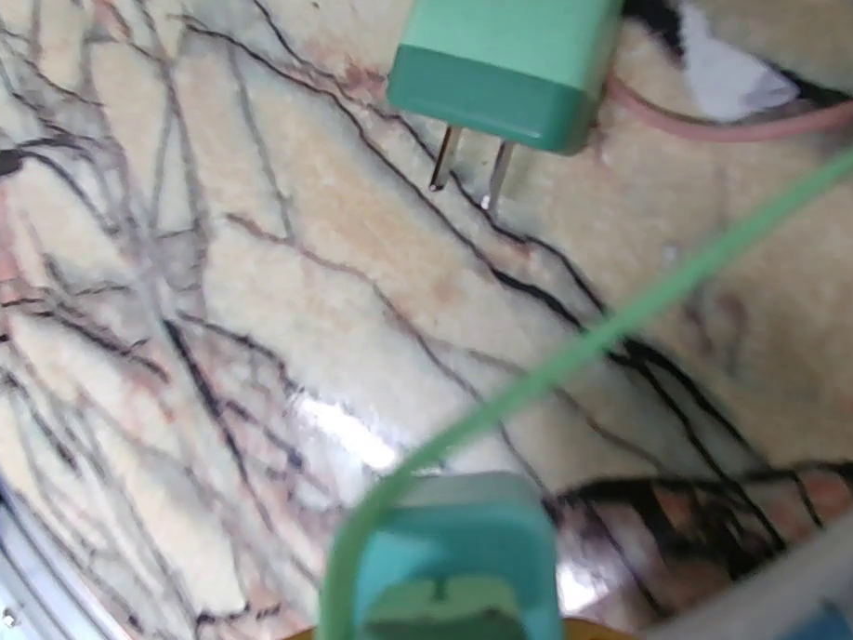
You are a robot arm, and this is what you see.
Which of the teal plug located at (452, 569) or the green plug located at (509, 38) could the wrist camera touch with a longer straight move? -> The green plug.
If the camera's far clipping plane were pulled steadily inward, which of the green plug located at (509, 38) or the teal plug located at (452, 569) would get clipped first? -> The green plug.
